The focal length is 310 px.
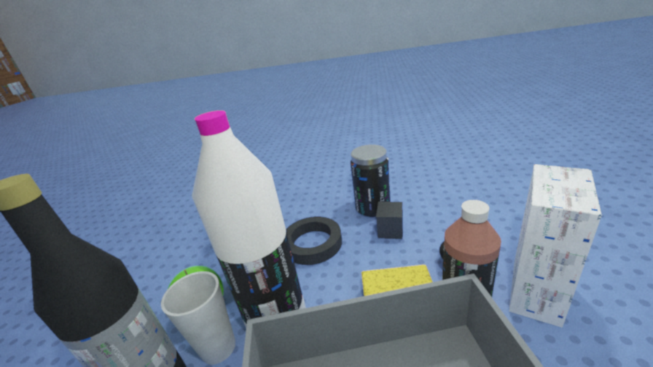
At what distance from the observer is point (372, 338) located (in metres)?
0.397

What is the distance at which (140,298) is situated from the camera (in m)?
0.337

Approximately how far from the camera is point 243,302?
0.383 meters

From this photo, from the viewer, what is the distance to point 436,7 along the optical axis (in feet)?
8.141

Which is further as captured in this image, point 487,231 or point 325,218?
point 325,218

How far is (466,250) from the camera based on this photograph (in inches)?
14.85

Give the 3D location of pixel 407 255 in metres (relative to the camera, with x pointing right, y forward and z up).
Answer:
(0.139, 0.538, -0.124)

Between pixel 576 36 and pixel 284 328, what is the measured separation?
2.616 meters

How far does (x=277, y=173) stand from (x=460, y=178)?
1.574ft

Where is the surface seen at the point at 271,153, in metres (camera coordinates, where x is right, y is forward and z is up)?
(-0.181, 1.029, 0.100)

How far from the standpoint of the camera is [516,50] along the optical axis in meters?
1.919

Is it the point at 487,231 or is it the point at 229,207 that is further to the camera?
the point at 487,231

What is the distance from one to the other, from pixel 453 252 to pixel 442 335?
0.360 ft

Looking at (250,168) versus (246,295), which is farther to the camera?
(246,295)

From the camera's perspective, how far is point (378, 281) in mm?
449

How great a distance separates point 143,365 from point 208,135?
0.848ft

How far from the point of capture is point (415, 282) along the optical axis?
43.8cm
